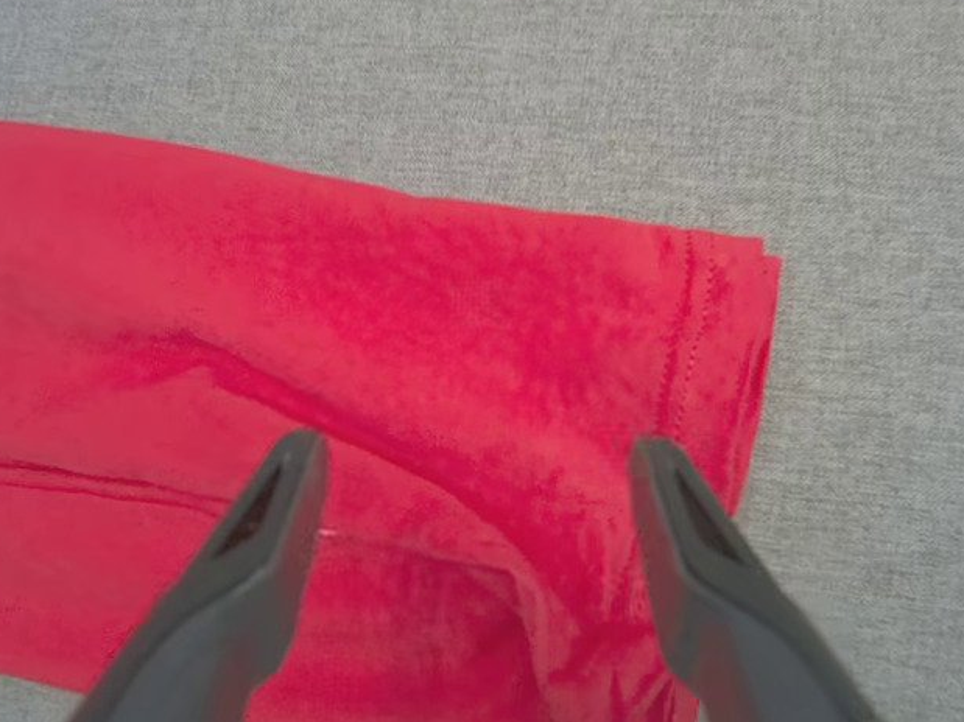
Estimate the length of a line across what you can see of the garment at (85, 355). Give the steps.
True size ≈ 15.4 cm
Opposite edges: (32, 678), (121, 138)
Apparent size = sqrt((121 - 32)^2 + (678 - 138)^2) = 547 px
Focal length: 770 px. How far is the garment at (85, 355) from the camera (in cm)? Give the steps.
Depth = focal length * true size / apparent size = 770 * 15.4 / 547 = 21.7 cm
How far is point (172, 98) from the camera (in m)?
0.23
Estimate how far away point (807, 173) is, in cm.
18.5
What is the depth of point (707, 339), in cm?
17.2
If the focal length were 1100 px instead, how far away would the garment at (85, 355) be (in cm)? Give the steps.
Depth = focal length * true size / apparent size = 1100 * 15.4 / 547 = 31.0 cm
